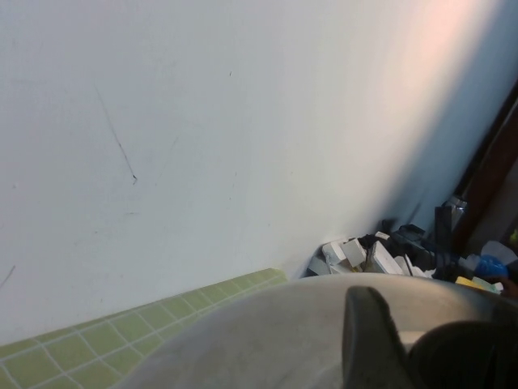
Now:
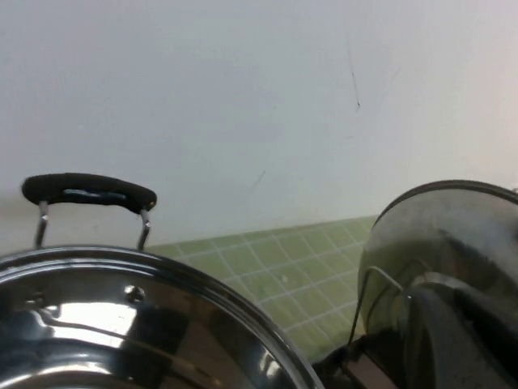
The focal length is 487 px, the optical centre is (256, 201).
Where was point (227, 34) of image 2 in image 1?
out of view
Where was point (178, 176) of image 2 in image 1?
out of view
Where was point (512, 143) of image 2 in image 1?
[302, 212]
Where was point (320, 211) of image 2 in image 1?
[100, 305]
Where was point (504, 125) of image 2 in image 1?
[292, 194]
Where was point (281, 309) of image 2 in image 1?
out of view
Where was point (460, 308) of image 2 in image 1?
on the gripper
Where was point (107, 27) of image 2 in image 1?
out of view
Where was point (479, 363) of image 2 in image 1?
on the gripper
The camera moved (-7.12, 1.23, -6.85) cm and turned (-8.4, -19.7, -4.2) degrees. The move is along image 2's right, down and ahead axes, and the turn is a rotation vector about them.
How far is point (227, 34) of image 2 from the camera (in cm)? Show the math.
Same point in image 1: out of view, so can't triangulate
Depth by eye ~ 39.3 cm
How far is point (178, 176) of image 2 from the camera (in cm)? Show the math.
Same point in image 1: out of view, so can't triangulate
Depth by eye ~ 47.3 cm
